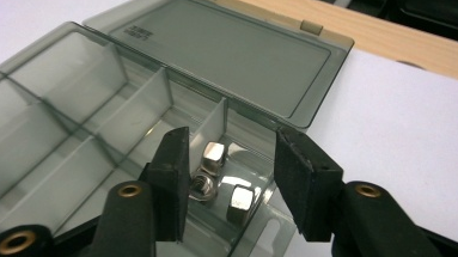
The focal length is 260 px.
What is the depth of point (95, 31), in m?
0.202
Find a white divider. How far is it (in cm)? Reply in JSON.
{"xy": [124, 128], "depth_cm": 16.7}
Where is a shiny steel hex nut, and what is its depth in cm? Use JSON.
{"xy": [242, 196], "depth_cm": 12.5}
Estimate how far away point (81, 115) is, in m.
0.196
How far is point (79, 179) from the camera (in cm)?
15.3
